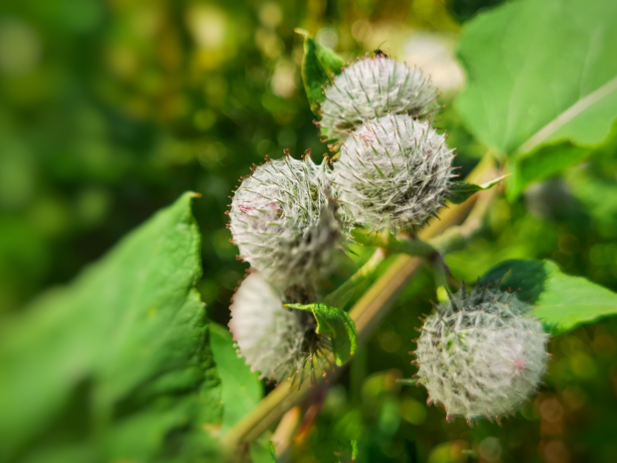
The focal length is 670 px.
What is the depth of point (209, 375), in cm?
12.4
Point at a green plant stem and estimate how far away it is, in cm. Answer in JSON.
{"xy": [360, 313], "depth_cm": 13.1}
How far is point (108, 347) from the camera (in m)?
0.131
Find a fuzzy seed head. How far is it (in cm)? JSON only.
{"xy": [480, 354], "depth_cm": 10.8}
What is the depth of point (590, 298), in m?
0.112
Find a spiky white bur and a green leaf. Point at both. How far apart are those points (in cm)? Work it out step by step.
Spiky white bur: pixel (285, 221), depth ~ 11.3 cm
Green leaf: pixel (233, 378), depth ~ 14.3 cm
Difference in the image plane ~ 3.5 cm
Depth difference = 14.3 - 11.3 = 3.0 cm
Total distance = sqrt(difference in the image plane**2 + depth difference**2) = sqrt(3.5**2 + 3.0**2) = 4.6 cm
